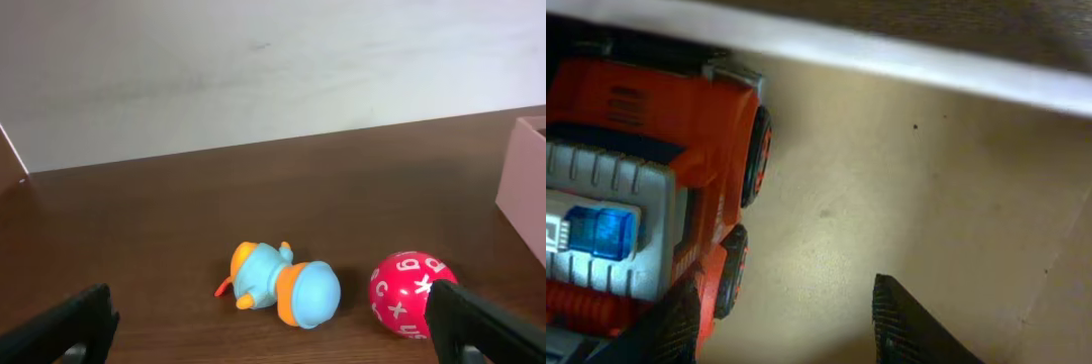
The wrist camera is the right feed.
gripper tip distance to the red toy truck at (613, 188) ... 0.05 meters
